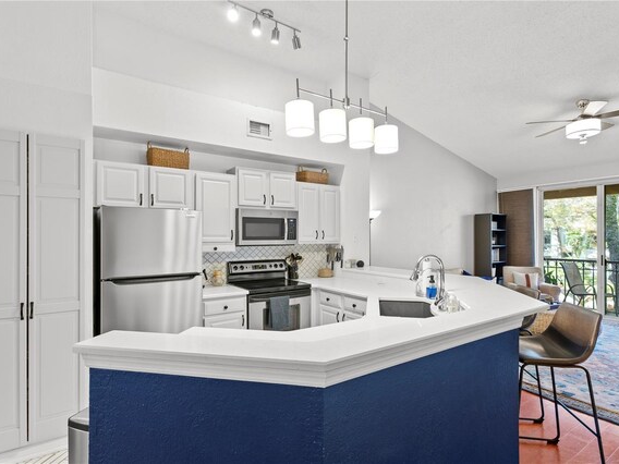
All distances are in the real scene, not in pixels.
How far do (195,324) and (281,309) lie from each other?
0.84 m

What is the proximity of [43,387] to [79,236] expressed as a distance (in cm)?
101

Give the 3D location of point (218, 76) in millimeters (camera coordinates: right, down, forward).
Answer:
(-944, -1618, 3695)

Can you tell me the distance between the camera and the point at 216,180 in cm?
355

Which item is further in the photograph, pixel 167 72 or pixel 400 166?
pixel 400 166

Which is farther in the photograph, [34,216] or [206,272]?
[206,272]

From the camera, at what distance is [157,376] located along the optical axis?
1080mm

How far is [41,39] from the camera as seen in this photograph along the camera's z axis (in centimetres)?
258

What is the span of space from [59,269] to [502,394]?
9.11ft

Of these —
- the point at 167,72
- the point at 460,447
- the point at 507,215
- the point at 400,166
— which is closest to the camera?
the point at 460,447

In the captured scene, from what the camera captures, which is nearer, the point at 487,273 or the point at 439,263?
the point at 439,263

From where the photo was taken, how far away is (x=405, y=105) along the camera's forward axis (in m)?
5.18

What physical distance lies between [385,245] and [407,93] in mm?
2281

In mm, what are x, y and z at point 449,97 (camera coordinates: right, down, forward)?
(1913, -1835, 4753)

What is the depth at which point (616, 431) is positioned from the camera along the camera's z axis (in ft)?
7.93

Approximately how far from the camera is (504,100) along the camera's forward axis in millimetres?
4549

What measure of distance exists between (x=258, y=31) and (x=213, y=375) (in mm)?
2965

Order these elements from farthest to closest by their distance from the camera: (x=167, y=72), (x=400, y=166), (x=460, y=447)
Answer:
1. (x=400, y=166)
2. (x=167, y=72)
3. (x=460, y=447)

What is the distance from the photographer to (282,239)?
3.96 metres

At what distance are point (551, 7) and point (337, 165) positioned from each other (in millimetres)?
2539

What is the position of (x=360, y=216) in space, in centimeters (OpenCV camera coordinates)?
(66, -20, 454)

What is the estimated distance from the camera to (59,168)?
2.43m

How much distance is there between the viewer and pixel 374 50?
391 cm
